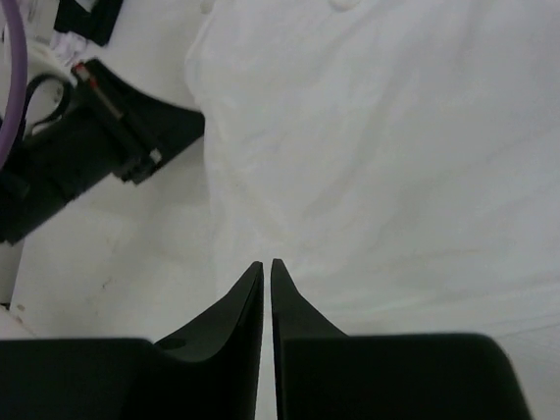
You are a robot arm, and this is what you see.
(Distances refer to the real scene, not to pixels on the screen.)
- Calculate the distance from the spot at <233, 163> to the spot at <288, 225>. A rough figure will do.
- Approximately 0.09 meters.
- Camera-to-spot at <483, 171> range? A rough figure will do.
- Approximately 0.23 meters.
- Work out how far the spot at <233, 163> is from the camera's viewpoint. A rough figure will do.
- Approximately 0.36 meters.
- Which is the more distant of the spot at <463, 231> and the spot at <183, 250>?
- The spot at <183, 250>.
